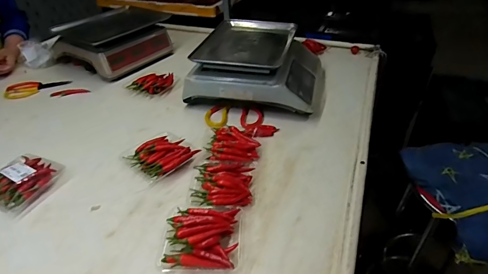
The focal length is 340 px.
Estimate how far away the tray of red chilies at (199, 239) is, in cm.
54.3
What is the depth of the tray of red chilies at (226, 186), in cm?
64.2
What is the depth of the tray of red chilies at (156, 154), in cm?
71.8
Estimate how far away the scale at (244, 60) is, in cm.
95.8
